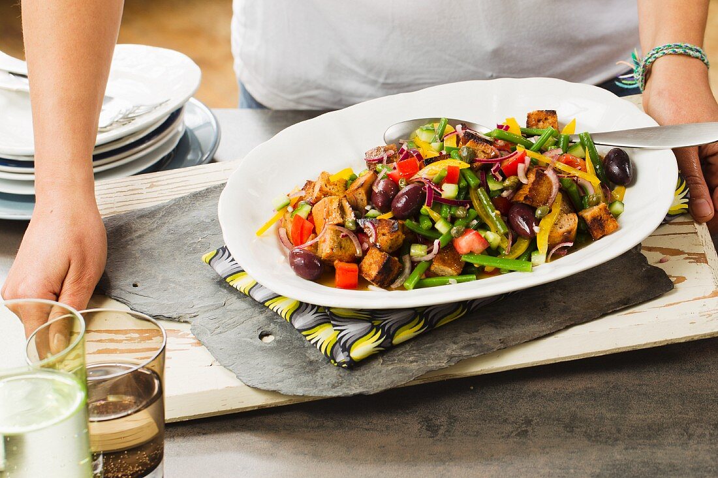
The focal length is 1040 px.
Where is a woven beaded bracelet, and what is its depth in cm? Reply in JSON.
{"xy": [651, 58], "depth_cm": 93.2}
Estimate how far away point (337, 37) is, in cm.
105.5
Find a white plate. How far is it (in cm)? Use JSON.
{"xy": [370, 128], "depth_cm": 91.4}
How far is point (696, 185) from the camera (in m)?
0.845
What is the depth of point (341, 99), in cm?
110.6
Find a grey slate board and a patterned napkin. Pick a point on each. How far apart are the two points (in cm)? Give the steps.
Grey slate board: pixel (296, 362), depth ≈ 71.4 cm
Patterned napkin: pixel (364, 326), depth ≈ 72.3 cm
Difference in the image plane ≈ 5.2 cm
Depth difference = 72.3 - 71.4 = 0.9 cm
Total distance = √(difference in the image plane² + depth difference²) = √(5.2² + 0.9²) = 5.3 cm
